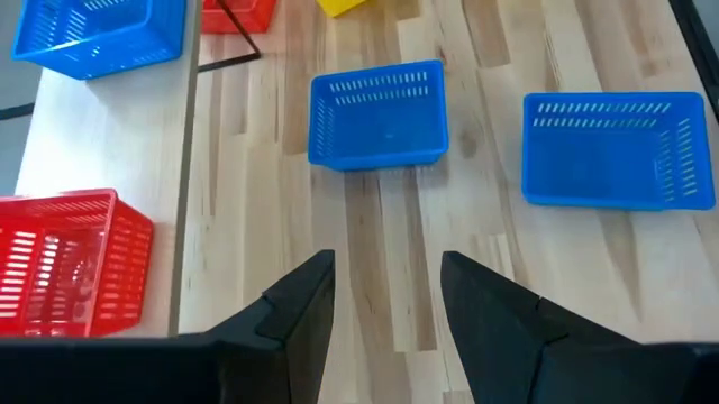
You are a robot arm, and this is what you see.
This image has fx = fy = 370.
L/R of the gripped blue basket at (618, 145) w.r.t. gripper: right
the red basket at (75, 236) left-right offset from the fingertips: 11.0 in to the left
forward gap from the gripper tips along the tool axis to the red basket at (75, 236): 8.3 in
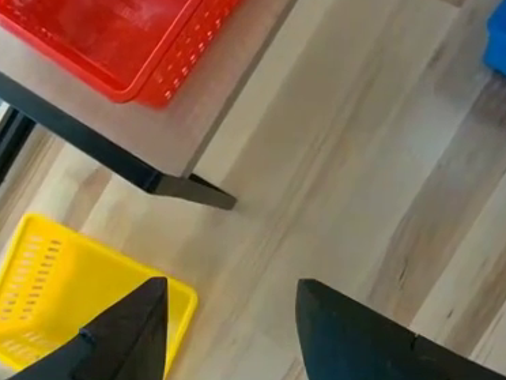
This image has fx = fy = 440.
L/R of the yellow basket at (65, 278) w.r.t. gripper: left
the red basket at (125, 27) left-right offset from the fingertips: 2.0 in to the left
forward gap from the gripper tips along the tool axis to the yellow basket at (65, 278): 10.1 in
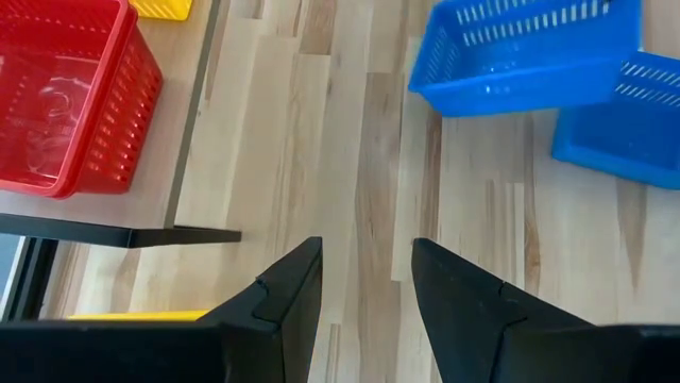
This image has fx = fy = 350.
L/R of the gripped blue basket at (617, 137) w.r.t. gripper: right
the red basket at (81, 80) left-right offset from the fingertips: 7.8 in to the left
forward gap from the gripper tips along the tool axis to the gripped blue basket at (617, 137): 10.7 in
